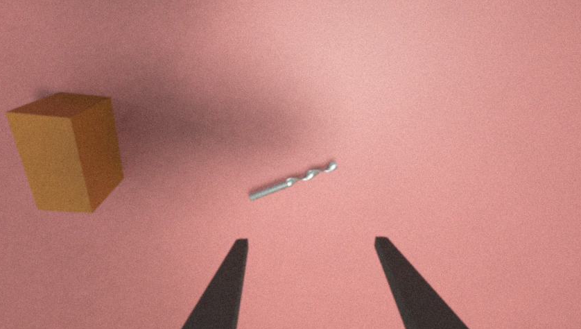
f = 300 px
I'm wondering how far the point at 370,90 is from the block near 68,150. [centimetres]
17.1
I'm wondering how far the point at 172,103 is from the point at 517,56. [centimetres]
21.1
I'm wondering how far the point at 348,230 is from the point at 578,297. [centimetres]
24.7
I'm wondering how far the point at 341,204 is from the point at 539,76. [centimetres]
14.9
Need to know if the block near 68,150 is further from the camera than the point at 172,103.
no
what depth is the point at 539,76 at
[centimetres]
18.3
